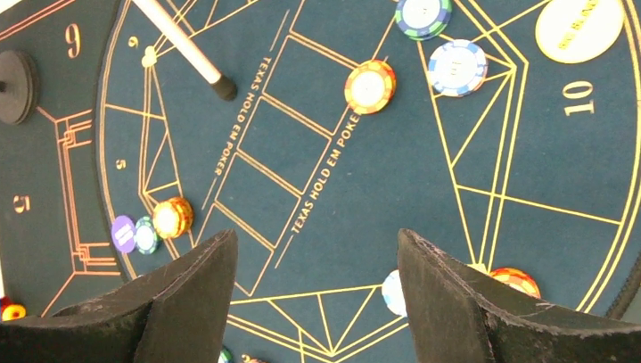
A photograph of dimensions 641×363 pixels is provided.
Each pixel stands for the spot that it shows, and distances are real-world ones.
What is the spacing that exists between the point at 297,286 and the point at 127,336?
0.321m

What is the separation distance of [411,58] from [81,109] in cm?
44.4

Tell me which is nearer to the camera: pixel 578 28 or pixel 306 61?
pixel 578 28

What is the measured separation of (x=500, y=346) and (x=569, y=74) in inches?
10.39

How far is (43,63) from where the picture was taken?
1.825 feet

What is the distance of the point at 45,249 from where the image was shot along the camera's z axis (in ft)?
1.901

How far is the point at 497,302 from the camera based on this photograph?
0.258 ft

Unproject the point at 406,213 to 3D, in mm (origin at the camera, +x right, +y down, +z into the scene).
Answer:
(71, 27, 322)

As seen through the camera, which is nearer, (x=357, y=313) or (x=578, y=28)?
(x=578, y=28)

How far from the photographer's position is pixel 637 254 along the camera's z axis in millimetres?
254

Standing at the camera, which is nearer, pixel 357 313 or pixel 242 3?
pixel 357 313

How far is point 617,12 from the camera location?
0.818 ft

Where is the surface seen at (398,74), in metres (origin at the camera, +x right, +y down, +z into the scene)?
(0.064, -0.088, 0.320)

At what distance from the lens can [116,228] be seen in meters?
0.487

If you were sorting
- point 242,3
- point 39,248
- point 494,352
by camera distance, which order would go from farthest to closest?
point 39,248 > point 242,3 > point 494,352

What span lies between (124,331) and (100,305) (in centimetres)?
1.7

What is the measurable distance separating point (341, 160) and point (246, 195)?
112mm

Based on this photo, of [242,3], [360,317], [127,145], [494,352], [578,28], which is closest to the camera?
[494,352]

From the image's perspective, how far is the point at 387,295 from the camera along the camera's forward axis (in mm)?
323

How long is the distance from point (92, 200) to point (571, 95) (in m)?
0.549

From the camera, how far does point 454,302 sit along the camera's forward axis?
0.088 metres

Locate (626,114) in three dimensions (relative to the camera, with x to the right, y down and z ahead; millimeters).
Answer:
(200, -44, 253)

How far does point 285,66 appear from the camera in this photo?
36.8 cm
